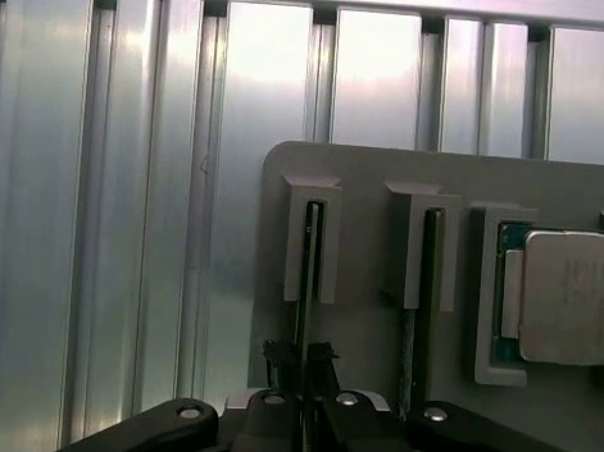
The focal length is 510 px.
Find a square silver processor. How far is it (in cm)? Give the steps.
Pixel: (578, 293)
Endpoints: (576, 364), (583, 232)
Size in pixels = √((583 − 576)² + (364 − 232)²) = 132 px
Physical size ≈ 4.3 cm
Depth = focal length × physical size ÷ size in pixels = 510 × 4.3 ÷ 132 = 16.6 cm
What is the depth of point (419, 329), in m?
0.15
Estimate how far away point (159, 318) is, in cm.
17.8
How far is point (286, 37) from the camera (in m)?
0.18
